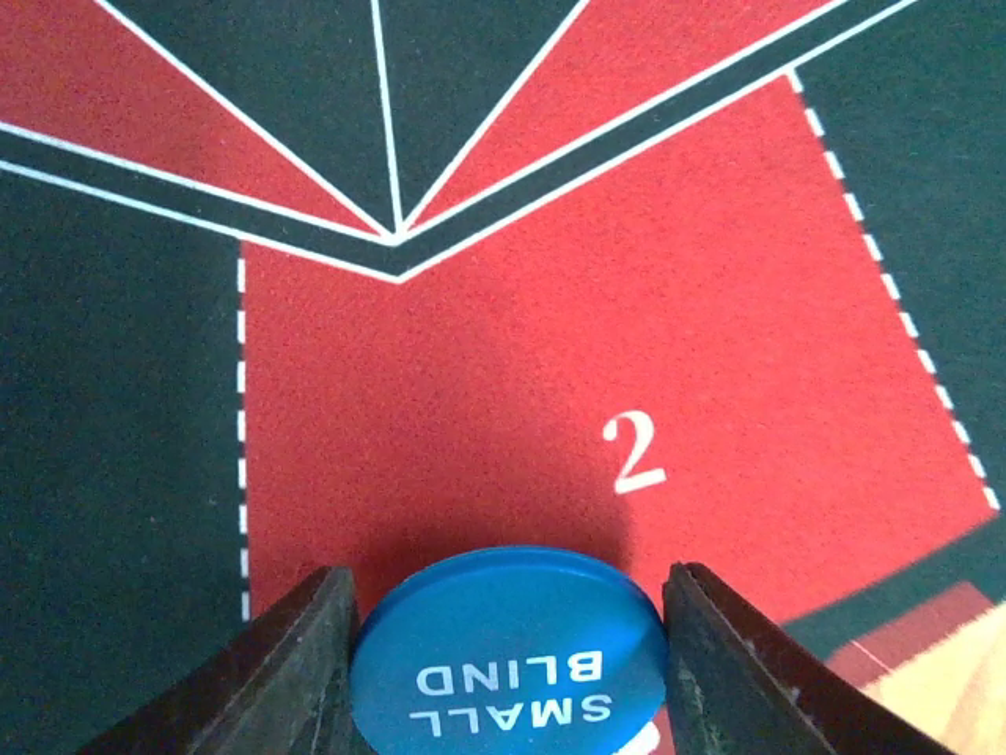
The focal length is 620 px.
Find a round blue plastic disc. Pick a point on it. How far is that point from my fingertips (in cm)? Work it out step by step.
Where the fingertips would meet: pixel (506, 604), depth ≈ 9.5 cm
Round blue plastic disc: pixel (500, 651), depth ≈ 8.9 cm
Ahead = object depth - fingertip depth = 8.9 - 9.5 = -0.6 cm
Right of the fingertips ≈ -0.1 cm
Down from the fingertips ≈ 0.5 cm
Distance = √(ahead² + right² + down²) = √((-0.6)² + (-0.1)² + 0.5²) = 0.8 cm
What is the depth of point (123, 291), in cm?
9.0
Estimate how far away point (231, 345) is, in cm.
9.3
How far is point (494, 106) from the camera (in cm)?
9.1
